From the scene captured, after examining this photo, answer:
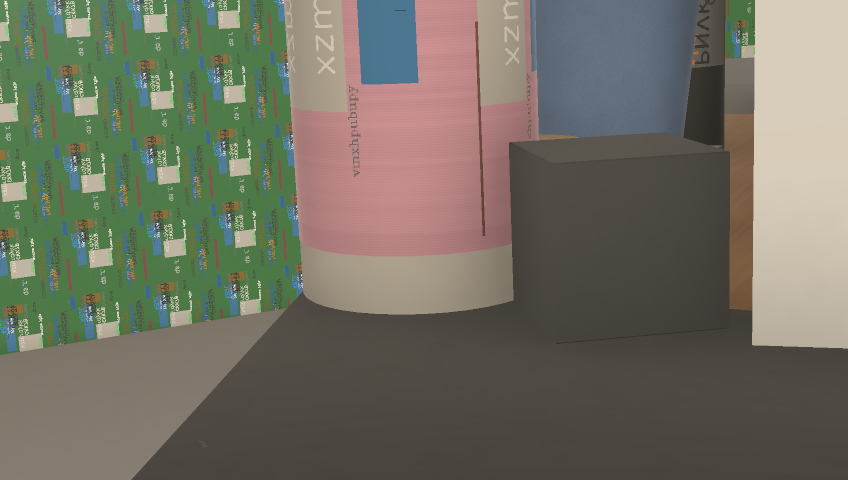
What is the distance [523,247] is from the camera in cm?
30.5

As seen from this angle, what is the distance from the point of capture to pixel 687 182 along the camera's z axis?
278 millimetres

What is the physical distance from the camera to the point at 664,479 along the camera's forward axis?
203 mm

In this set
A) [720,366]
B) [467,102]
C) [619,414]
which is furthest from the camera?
[467,102]

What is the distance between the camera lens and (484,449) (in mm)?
219

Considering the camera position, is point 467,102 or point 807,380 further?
point 467,102

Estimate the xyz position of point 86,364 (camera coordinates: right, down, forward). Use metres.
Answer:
(-0.972, 0.358, 3.559)

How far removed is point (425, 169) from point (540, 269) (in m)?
0.039

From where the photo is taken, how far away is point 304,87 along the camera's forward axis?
31.5 centimetres

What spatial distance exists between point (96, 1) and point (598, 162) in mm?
3600

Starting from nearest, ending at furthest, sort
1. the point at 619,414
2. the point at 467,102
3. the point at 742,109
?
the point at 619,414 → the point at 467,102 → the point at 742,109

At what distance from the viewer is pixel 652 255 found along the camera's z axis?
280 millimetres

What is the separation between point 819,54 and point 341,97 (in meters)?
0.114

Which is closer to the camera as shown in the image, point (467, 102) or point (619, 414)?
point (619, 414)

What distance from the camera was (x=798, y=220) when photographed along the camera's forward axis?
266mm

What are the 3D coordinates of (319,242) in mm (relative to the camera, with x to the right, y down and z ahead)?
(-27, 1, 321)

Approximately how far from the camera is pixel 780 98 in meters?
0.261

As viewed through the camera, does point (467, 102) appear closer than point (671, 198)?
No

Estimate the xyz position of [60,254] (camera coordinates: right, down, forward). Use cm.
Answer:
(-109.7, 4.4, 373.0)

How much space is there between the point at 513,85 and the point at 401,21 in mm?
34

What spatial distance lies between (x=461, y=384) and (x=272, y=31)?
12.344 ft

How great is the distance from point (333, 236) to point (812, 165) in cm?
11.9

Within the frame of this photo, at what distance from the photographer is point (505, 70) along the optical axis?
0.309 m
